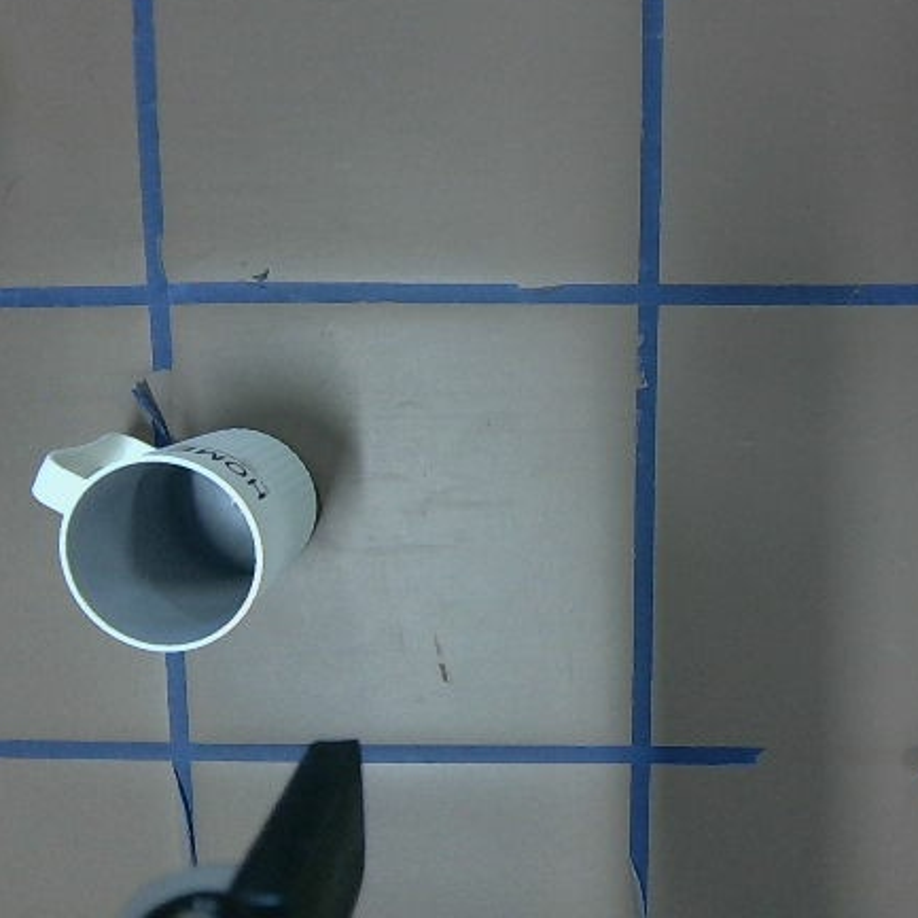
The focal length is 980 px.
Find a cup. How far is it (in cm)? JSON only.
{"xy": [174, 535], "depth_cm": 48.5}
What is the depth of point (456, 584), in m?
0.501
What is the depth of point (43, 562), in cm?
50.2
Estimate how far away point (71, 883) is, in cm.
52.5
